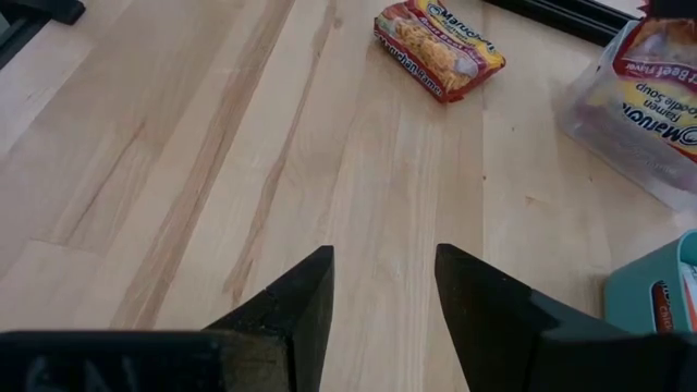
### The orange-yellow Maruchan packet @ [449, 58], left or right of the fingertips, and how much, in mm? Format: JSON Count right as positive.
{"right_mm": 88}

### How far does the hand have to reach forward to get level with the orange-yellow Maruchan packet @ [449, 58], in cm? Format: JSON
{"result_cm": 28.4}

